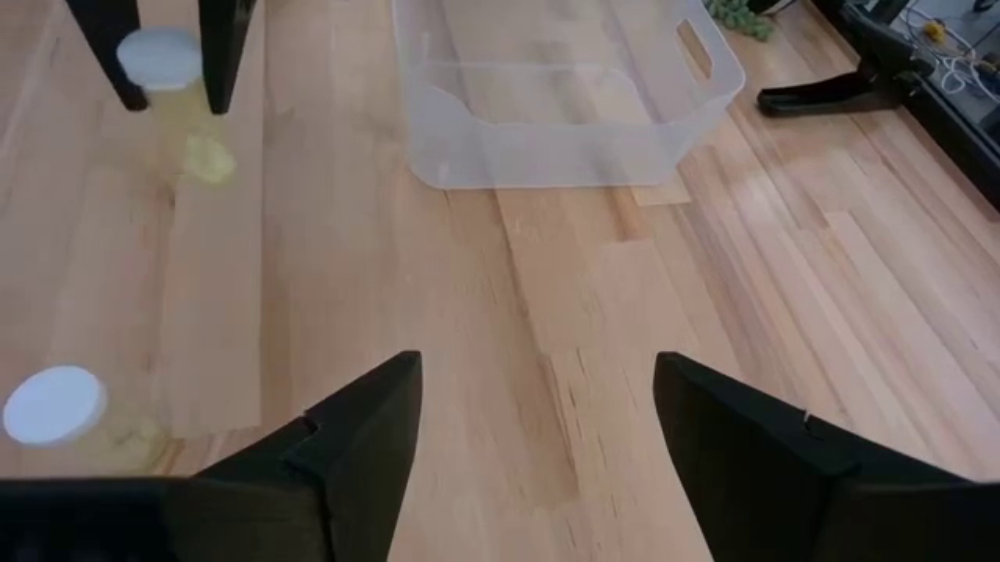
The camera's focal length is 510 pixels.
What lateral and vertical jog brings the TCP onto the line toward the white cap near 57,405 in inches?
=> left: 6.2 and down: 1.6
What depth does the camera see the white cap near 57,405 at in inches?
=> 6.6
